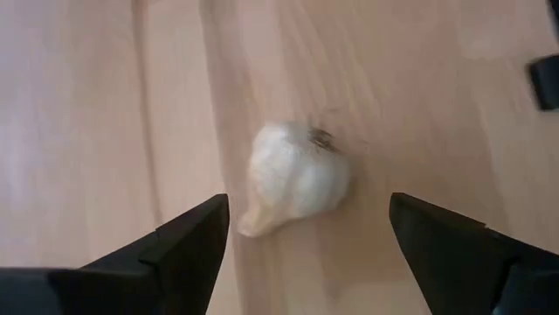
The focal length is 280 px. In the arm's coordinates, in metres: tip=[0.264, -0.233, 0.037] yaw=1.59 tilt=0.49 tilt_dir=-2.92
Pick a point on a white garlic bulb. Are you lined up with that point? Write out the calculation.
White garlic bulb: pixel (293, 178)
Spot straight below the gripper: (308, 209)
Gap right in the image ≈ -0.006 m
Gap up in the image ≈ 0.012 m
Image right, in the arm's axes = (cos(yaw), sin(yaw)) = (cos(1.59), sin(1.59)) = (-0.019, 1.000)
Image up, in the arm's axes = (-sin(yaw), cos(yaw)) = (-1.000, -0.019)
Move = gap right * image right + gap up * image up = -0.006 * (-0.019, 1.000) + 0.012 * (-1.000, -0.019) = (-0.012, -0.006) m
Goal = tip + move = (0.264, -0.233) + (-0.012, -0.006) = (0.252, -0.239) m
Length of the move = sqrt((-0.012)^2 + (-0.006)^2) = 0.013 m
Lined up (within 0.02 m)? 0.013 < 0.02, so yes
